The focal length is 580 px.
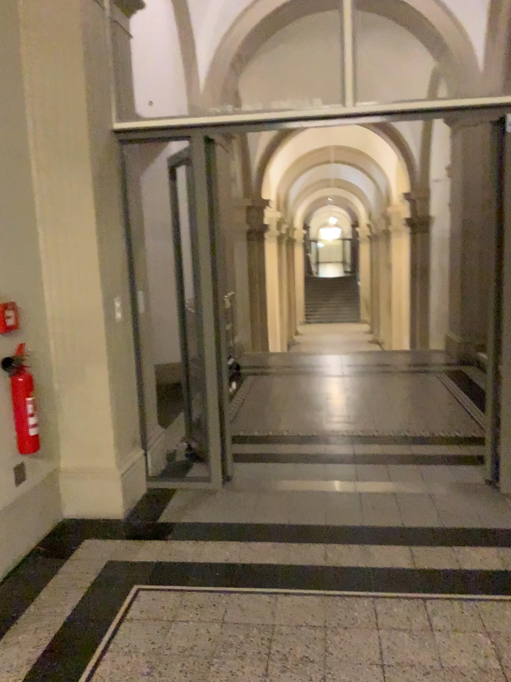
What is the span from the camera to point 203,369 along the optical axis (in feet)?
11.8

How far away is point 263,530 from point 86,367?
129cm

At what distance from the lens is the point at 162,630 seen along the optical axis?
88.8 inches

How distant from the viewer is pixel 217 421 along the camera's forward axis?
3609mm

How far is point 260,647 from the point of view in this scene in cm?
213

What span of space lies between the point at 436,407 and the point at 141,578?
3.09 metres

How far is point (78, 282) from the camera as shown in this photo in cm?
313

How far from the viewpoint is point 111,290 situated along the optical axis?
332 centimetres

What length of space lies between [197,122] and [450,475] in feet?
8.63

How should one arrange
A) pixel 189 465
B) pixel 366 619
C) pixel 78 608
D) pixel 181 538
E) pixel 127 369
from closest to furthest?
pixel 366 619 → pixel 78 608 → pixel 181 538 → pixel 127 369 → pixel 189 465

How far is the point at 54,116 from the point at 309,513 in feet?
8.21

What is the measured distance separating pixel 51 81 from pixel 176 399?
8.54 feet

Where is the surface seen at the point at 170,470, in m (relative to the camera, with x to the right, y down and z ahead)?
(-0.57, 0.87, 3.94)

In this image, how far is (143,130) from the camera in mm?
3395

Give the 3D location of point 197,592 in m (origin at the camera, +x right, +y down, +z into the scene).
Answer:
(-0.25, 1.07, 2.49)

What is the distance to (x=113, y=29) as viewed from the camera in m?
3.42

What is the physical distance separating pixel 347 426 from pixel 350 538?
181 cm

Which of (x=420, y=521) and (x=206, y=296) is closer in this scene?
(x=420, y=521)

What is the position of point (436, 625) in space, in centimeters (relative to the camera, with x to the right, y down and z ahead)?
(69, 109, 222)

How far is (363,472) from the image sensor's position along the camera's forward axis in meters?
3.80

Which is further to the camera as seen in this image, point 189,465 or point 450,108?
point 189,465

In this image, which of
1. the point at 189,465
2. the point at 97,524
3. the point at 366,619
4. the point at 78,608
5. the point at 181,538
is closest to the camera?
the point at 366,619
